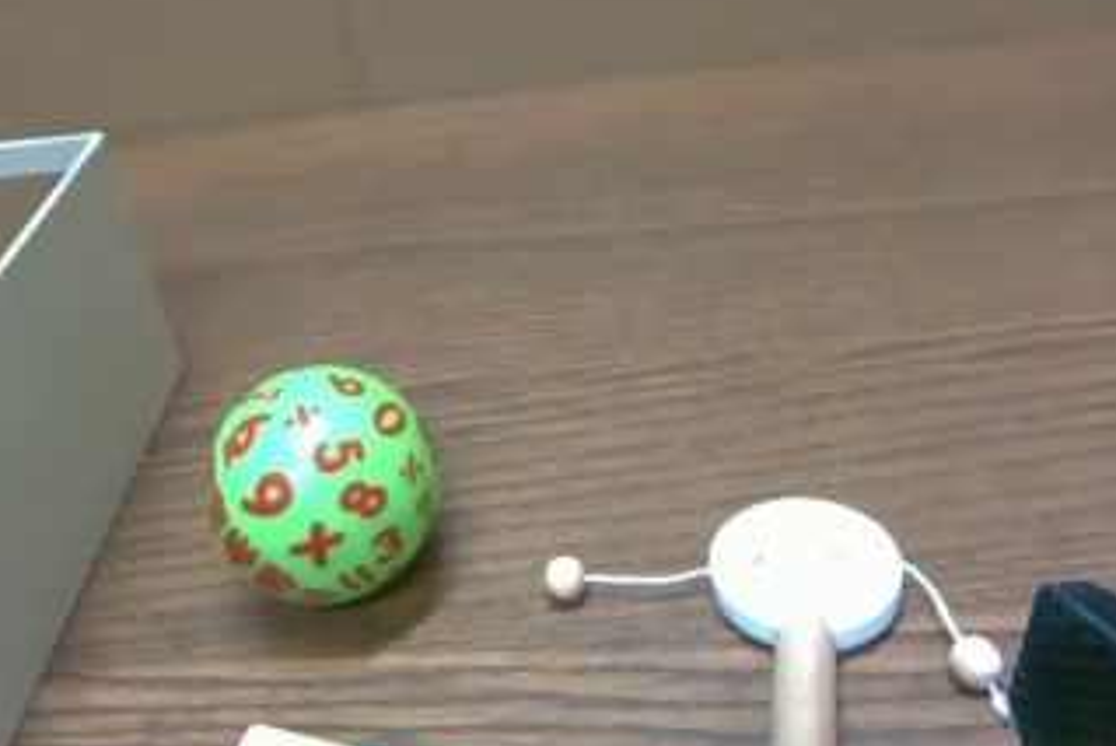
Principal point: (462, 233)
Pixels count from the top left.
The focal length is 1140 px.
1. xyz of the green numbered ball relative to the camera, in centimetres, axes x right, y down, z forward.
(-3.6, 6.6, 29.5)
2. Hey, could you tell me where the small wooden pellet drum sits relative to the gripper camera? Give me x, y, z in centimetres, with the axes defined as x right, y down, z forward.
(8.9, 9.7, 28.9)
